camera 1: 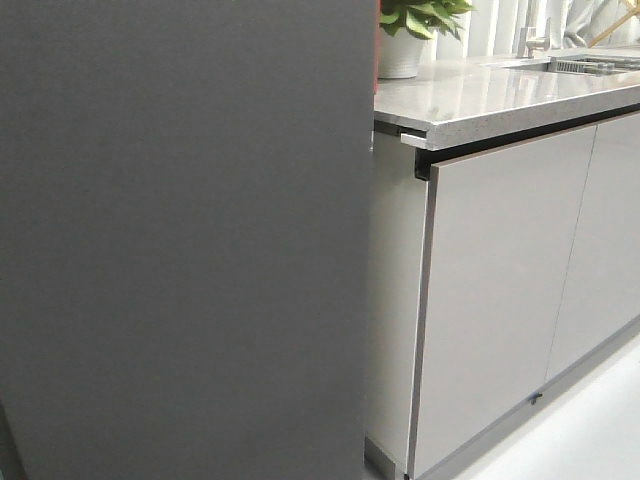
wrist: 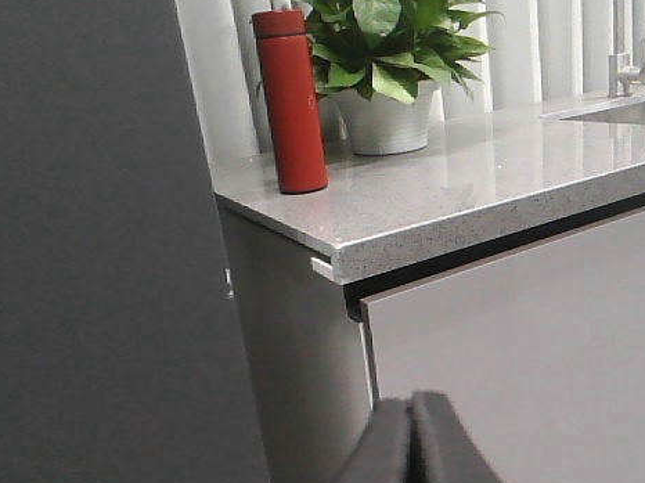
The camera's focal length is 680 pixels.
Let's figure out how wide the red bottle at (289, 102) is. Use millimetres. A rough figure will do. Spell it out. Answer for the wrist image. Sixty-one millimetres
